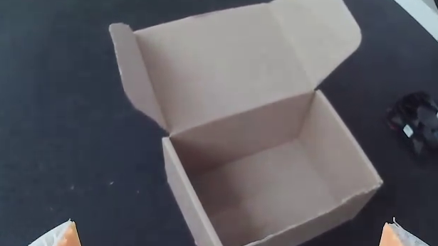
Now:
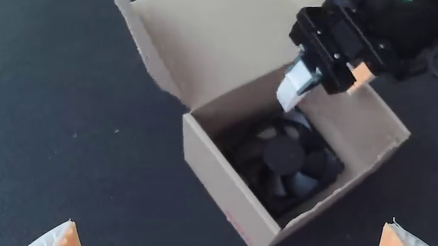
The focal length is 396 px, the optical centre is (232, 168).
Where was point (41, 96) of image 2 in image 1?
[37, 152]
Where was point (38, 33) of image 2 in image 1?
[30, 88]
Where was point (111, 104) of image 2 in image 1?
[104, 159]
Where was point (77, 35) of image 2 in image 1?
[68, 91]
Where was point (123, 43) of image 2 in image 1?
[112, 98]
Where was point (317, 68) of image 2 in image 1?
moved
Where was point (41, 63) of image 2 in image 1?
[35, 119]
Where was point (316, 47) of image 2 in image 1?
moved
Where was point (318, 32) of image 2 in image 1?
moved
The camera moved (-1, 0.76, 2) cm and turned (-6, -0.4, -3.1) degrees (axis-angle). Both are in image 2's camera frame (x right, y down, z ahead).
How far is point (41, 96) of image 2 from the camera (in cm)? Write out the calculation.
In image 1: (37, 152)
Lens distortion: too large to triangulate
Depth ≈ 41.3 cm
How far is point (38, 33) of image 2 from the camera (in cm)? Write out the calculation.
In image 1: (30, 88)
Lens distortion: too large to triangulate
Depth ≈ 45.7 cm
